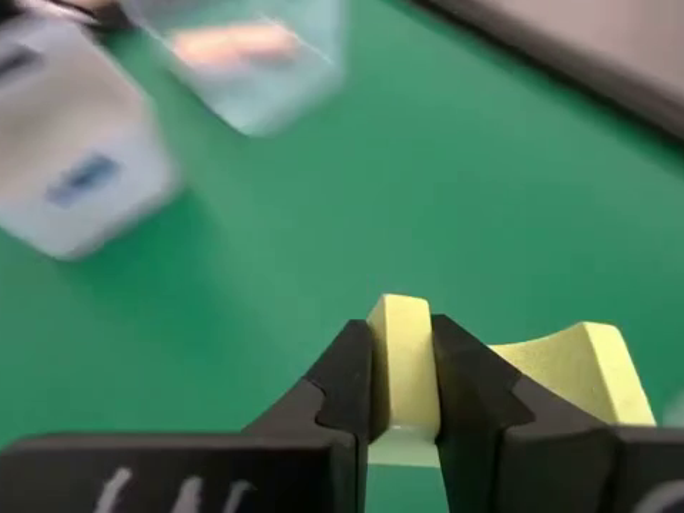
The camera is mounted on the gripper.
Answer this for the image: pixel (166, 52) closer to the camera than the pale yellow-green block seen at (401, 364)? Return a boolean.
Answer: False
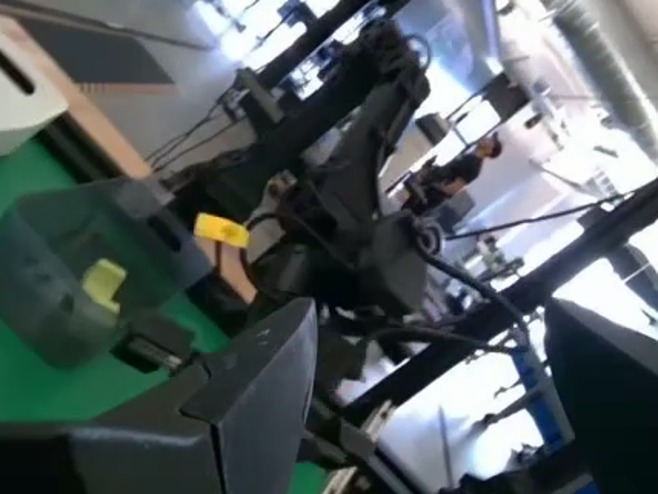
Answer this for the image: the yellow block seen at (102, 279) closer to the camera than pixel (506, 93)? Return a boolean.
Answer: True
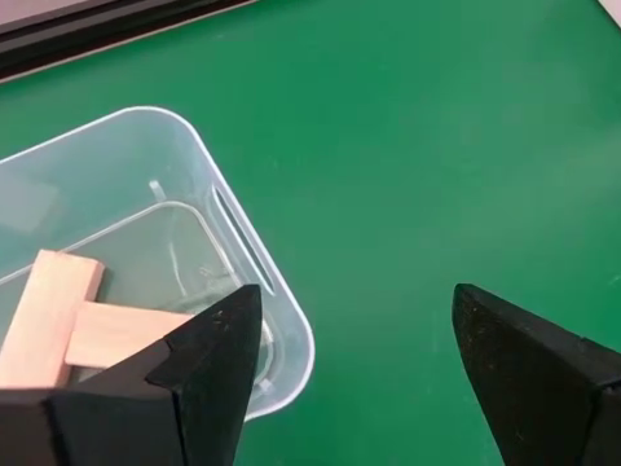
Answer this for the image: pixel (7, 232) closer to the camera than pixel (364, 205)? Return a boolean.
Answer: True
